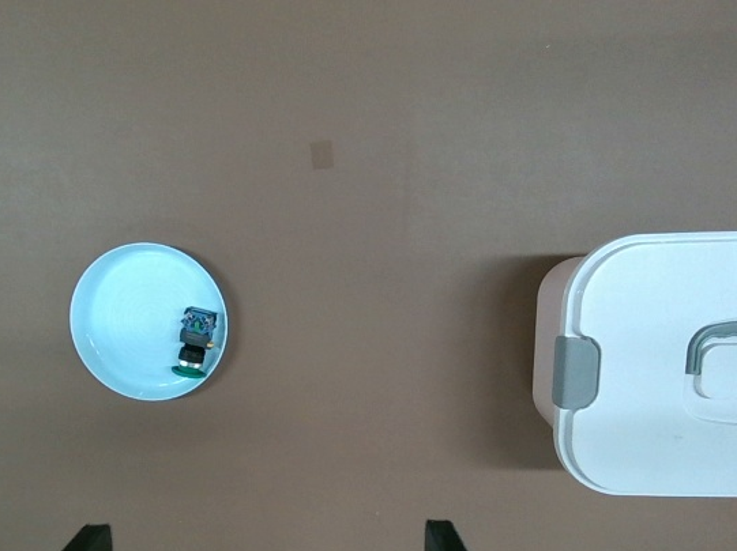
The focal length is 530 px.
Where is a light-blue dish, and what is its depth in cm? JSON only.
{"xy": [130, 299], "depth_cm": 61.5}
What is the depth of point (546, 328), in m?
0.526
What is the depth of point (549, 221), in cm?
58.3
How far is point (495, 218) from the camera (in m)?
0.585
